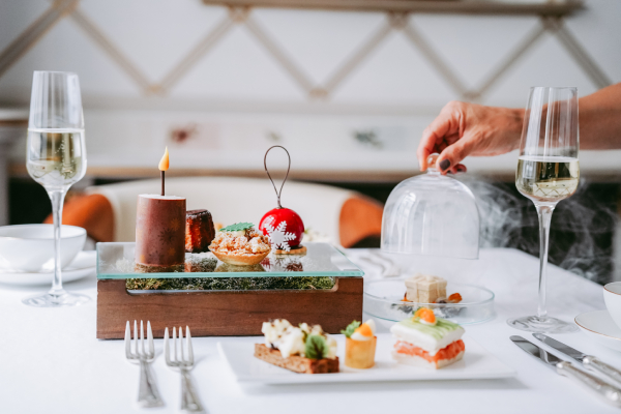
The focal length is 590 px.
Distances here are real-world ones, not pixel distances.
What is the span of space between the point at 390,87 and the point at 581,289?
1867 millimetres

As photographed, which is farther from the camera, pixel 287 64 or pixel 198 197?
pixel 287 64

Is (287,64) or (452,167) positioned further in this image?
(287,64)

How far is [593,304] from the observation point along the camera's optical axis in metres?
0.88

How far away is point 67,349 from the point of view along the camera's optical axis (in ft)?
2.07

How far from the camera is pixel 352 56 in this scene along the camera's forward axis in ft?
8.75

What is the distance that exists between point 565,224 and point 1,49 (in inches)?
107

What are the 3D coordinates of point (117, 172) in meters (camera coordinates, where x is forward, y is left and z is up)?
(2.45, 0.80, 0.14)

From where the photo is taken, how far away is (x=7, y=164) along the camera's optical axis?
2.48 meters

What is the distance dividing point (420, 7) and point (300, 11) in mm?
531

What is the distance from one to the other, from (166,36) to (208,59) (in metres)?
0.20

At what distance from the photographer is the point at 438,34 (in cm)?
269

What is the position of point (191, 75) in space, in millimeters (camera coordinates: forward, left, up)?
(2582, 518, 577)

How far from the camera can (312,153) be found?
266cm

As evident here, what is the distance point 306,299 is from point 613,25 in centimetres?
271

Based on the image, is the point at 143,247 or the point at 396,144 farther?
the point at 396,144

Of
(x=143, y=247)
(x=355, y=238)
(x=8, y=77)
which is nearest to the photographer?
(x=143, y=247)

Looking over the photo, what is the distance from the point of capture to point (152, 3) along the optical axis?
254 centimetres

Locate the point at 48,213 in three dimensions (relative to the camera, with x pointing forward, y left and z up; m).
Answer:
(2.59, 1.15, -0.03)

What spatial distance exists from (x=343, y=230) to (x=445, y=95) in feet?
3.69

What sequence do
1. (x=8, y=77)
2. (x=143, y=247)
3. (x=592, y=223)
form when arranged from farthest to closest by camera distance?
(x=592, y=223)
(x=8, y=77)
(x=143, y=247)

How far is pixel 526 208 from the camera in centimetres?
294

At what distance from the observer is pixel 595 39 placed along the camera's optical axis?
2791 mm
